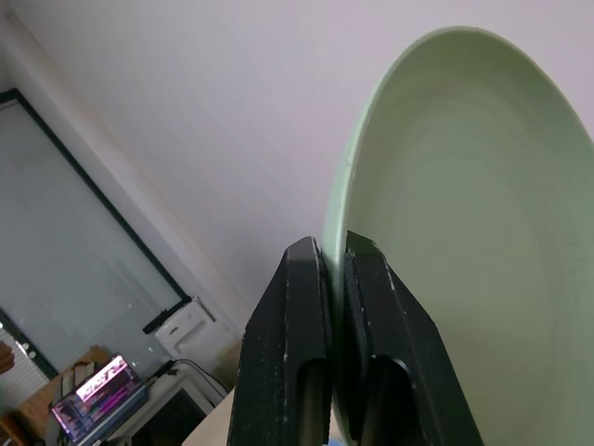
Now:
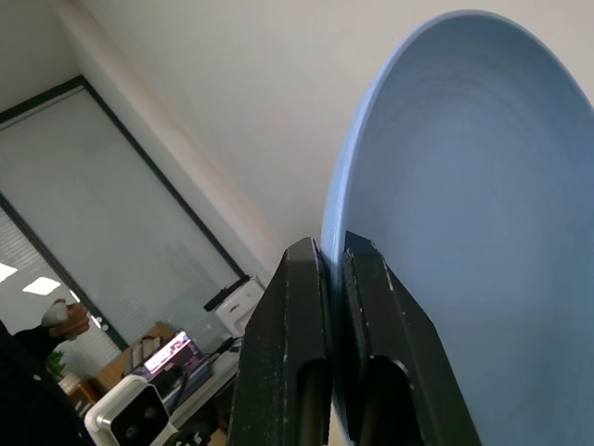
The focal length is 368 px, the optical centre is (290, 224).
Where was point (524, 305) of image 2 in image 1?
hidden
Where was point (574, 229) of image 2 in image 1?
hidden
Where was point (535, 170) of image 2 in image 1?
hidden
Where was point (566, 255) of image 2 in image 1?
hidden
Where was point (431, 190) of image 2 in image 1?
hidden
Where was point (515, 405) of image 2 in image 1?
hidden
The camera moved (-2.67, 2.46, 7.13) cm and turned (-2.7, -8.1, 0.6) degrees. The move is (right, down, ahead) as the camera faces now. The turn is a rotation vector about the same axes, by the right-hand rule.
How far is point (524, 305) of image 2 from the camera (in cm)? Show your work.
Match in image 1: hidden, so can't triangulate
Estimated depth: about 16.1 cm
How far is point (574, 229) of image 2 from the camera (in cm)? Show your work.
Match in image 1: hidden, so can't triangulate
Estimated depth: about 17.3 cm
